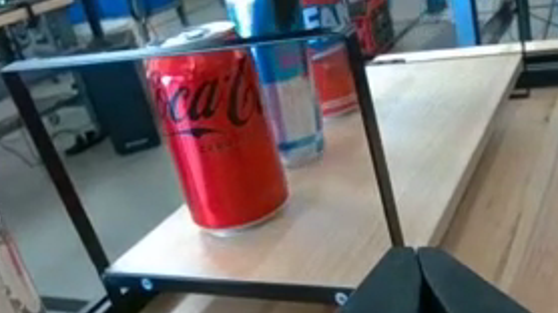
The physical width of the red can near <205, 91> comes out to 0.061 metres.
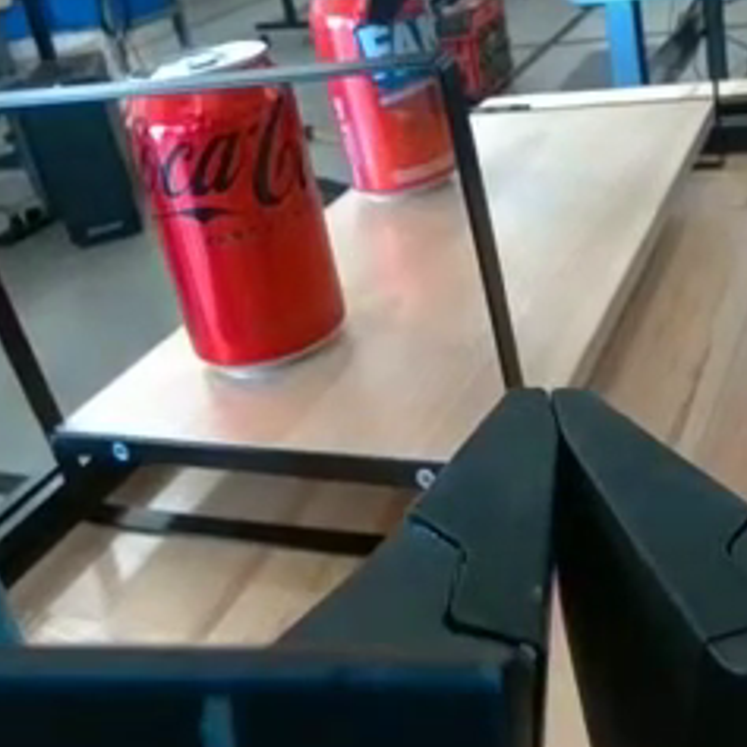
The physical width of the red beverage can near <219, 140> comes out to 0.063 metres.
